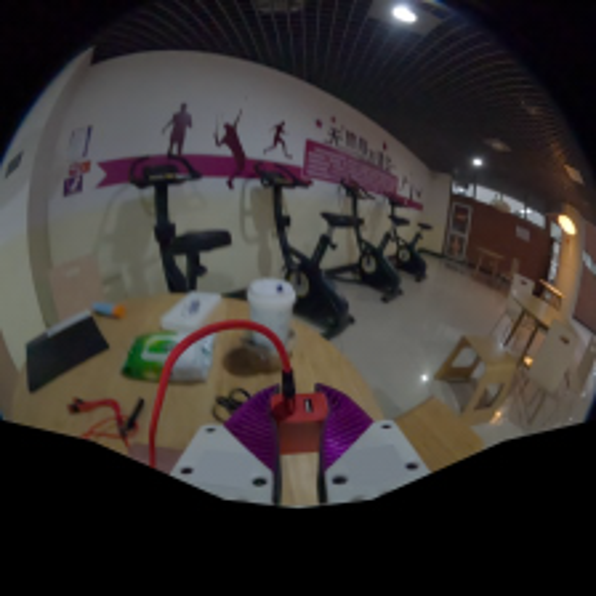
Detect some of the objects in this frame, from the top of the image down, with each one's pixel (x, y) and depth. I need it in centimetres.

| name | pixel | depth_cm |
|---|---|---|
| exercise bike | [176, 171] | 129.1 |
| exercise bike | [405, 256] | 396.7 |
| exercise bike | [373, 270] | 303.9 |
| exercise bike | [317, 299] | 216.6 |
| white plastic cup | [272, 301] | 40.0 |
| white box | [192, 309] | 57.8 |
| green wet wipes pack | [145, 360] | 36.4 |
| black scissors | [224, 405] | 33.0 |

